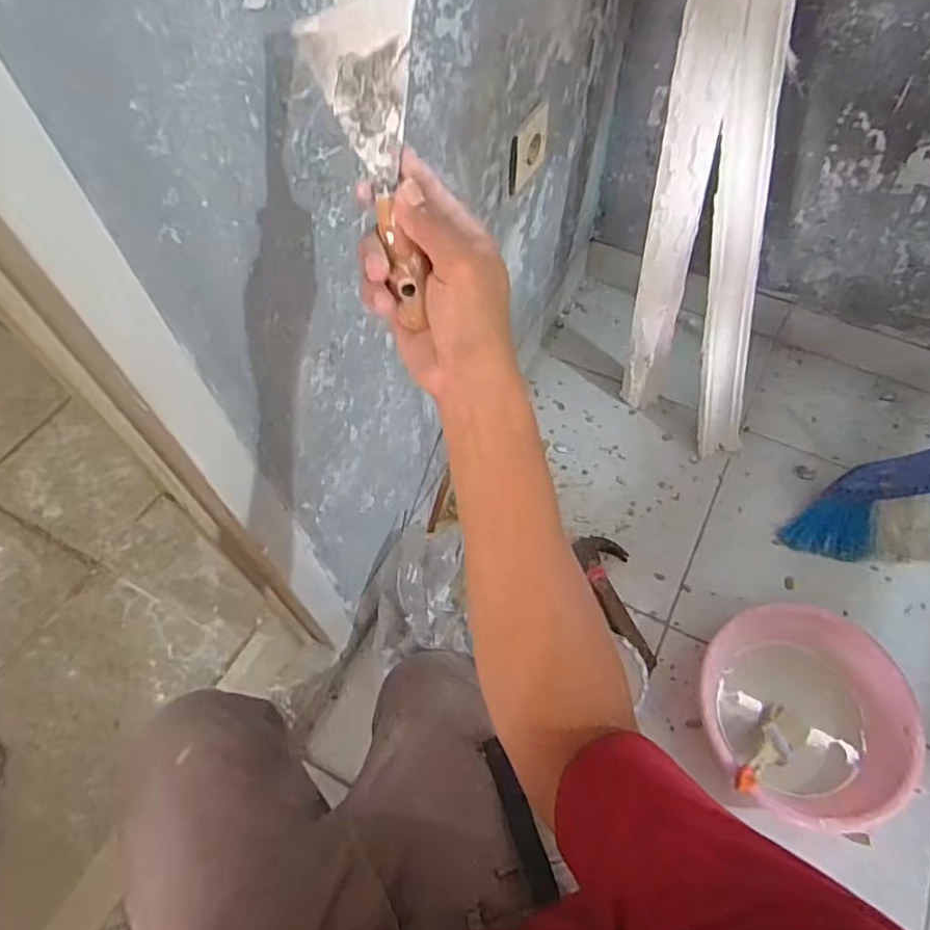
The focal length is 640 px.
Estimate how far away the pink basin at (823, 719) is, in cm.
85.3
